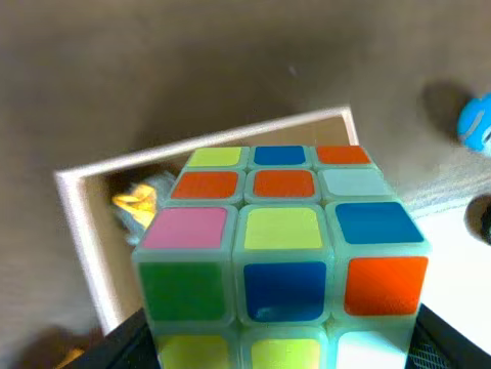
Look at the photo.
**Question:** Give the depth of the box located at x=88, y=183 relative to the camera. Answer in cm.
**Answer:** 21.2 centimeters

**Question:** Range to the cube located at x=281, y=250 (cm)?
**Answer:** 6.0 centimeters

**Question:** The cube located at x=281, y=250: how wide (cm)?
**Answer:** 1.8 centimeters

